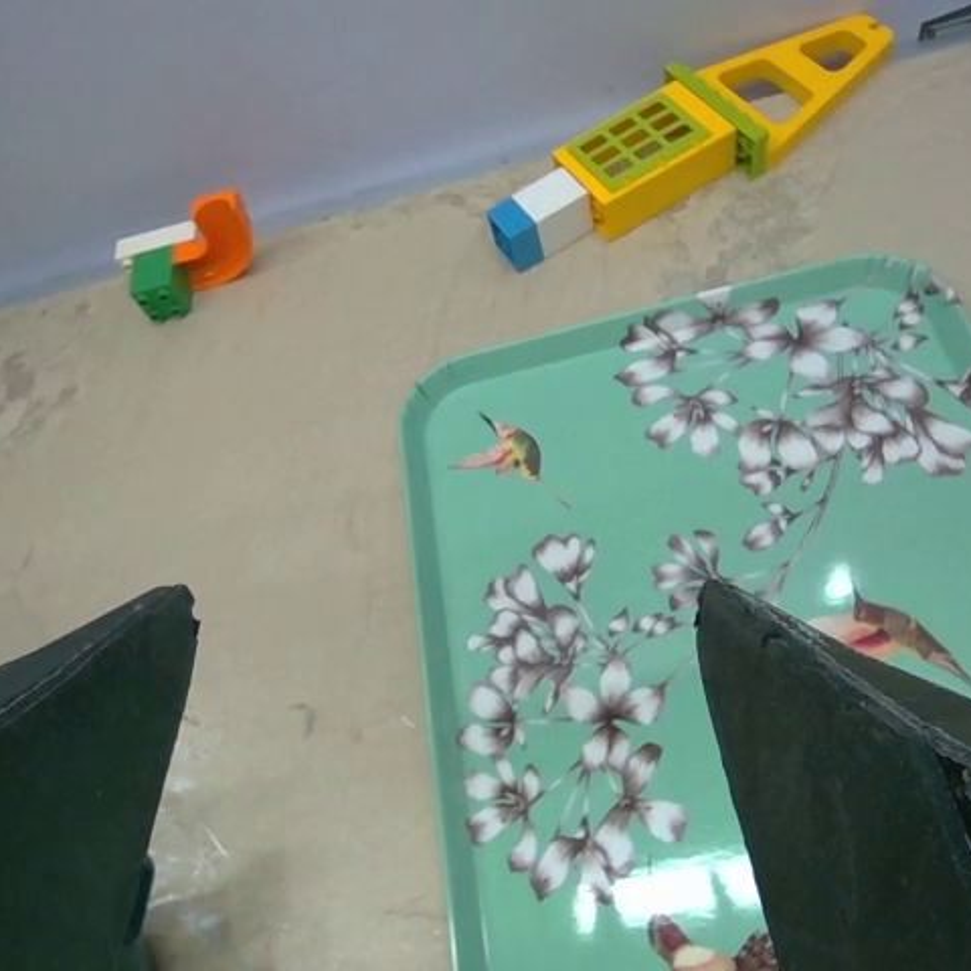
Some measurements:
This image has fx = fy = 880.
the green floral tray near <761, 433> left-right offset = 16.9 cm right
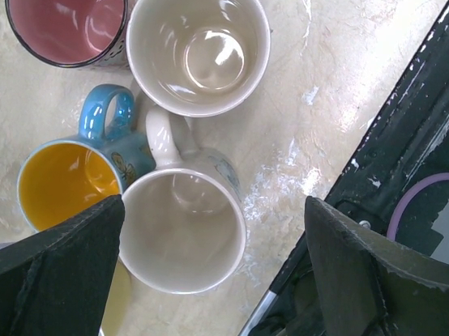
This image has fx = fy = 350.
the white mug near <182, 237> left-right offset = 3.7 cm left
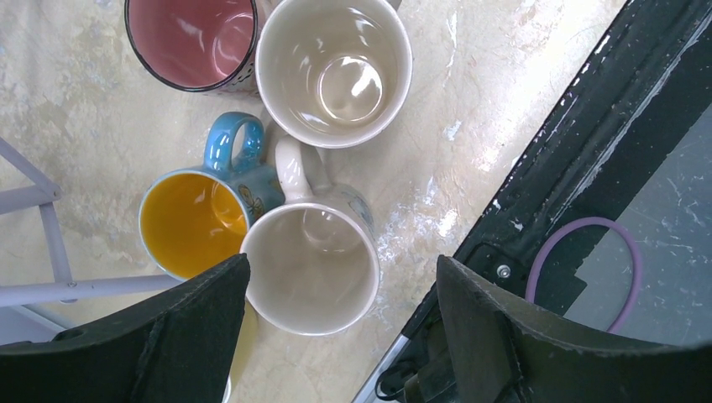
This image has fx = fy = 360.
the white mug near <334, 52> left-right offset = 1.5 cm left
